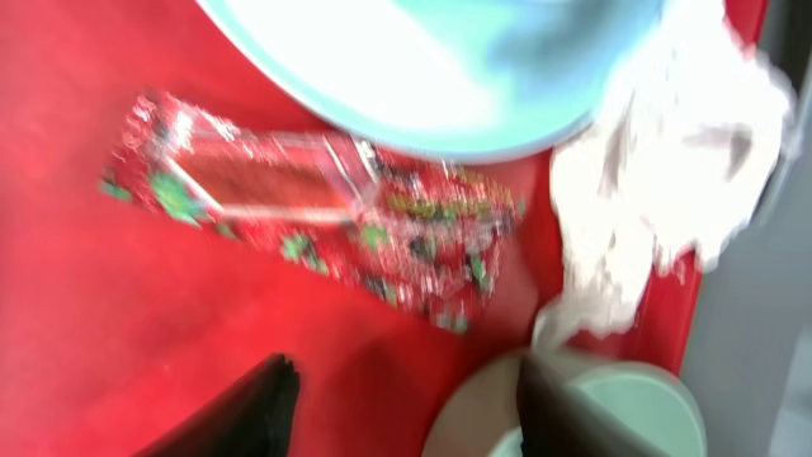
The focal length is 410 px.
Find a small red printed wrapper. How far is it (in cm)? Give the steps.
Pixel: (385, 220)
Edges: (128, 117), (497, 265)
Apparent size = √((497 − 128)² + (265 − 117)²) = 398 px
Physical size ≈ 13.4 cm
Distance from the camera = focal length × physical size ÷ apparent size = 410 × 13.4 ÷ 398 = 13.8 cm
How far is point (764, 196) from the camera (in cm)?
18.3
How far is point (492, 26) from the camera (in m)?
0.148
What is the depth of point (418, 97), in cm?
14.1
